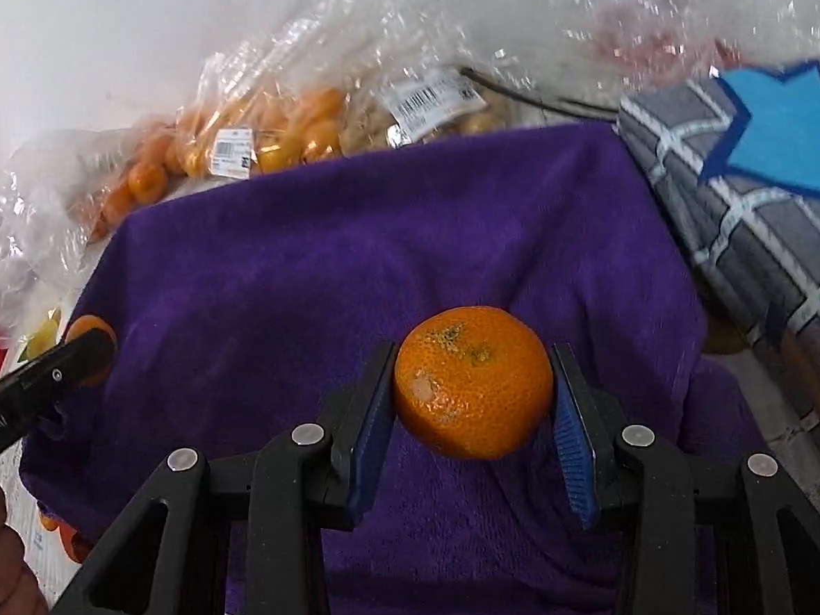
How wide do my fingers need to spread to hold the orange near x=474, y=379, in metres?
0.039 m
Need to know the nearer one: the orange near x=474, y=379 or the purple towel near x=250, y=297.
the orange
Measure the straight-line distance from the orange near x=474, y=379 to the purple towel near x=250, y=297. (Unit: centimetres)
16.4 cm
